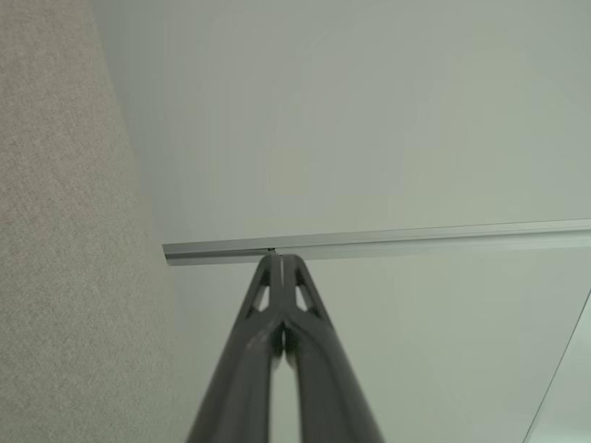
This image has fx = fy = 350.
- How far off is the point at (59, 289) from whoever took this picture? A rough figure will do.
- 20 cm
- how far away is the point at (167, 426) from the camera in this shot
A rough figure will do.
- 33 cm
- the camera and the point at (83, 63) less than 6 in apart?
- no
